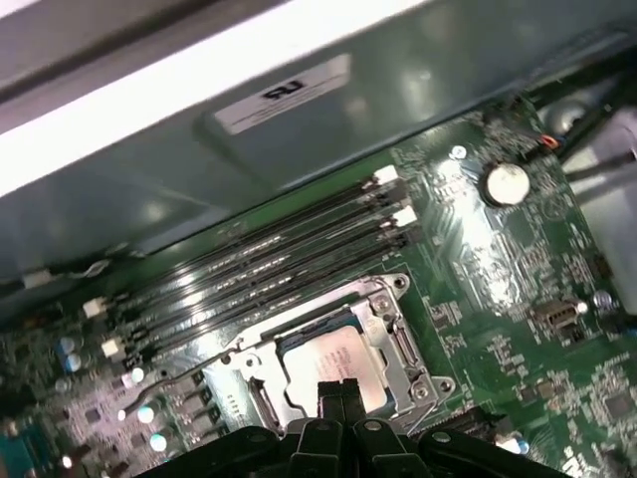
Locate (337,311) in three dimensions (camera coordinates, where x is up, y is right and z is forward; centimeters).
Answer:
(-3.3, 1.0, 19.0)

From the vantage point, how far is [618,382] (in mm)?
193

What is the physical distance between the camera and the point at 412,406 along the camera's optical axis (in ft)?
0.617

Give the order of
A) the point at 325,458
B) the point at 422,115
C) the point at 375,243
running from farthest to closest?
the point at 375,243 > the point at 422,115 > the point at 325,458

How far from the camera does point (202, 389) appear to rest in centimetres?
19.5

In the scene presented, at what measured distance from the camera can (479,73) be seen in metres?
0.140

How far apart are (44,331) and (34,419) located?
45mm

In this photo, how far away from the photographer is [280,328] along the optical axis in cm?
19.4

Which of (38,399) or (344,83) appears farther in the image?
(38,399)

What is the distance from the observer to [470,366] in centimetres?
19.4

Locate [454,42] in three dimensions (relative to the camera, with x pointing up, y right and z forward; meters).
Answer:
(0.051, 0.035, 0.099)

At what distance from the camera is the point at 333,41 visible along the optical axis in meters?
0.071

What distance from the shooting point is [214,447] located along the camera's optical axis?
0.099 meters

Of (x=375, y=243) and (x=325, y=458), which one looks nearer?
(x=325, y=458)

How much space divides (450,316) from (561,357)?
2.32 inches

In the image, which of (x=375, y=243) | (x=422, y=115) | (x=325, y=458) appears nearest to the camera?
(x=325, y=458)

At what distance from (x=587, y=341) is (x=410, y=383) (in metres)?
0.091

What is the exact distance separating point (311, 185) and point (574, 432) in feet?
0.585

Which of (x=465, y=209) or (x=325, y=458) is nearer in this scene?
(x=325, y=458)

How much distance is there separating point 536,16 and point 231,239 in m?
0.148

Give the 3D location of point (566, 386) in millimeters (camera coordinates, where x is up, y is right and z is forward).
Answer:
(-71, 124, 193)

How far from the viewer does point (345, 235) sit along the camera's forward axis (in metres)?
0.192

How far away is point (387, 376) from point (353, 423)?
7.4 centimetres
